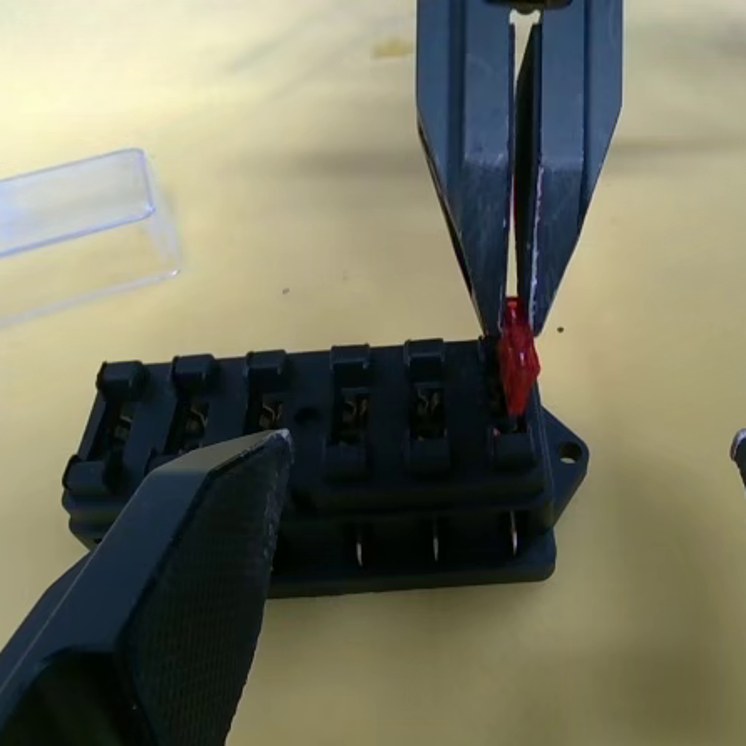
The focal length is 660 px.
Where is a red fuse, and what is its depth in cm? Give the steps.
Position in the image: (519, 360)
Endpoints: (519, 298), (519, 415)
Span in pixels = 415 - 298 = 117 px
Real span ≈ 2.0 cm
Depth = focal length * real span / span in pixels = 660 * 2.0 / 117 = 11.3 cm
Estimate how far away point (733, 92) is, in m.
0.239
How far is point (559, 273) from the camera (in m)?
0.110
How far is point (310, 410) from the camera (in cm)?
12.6
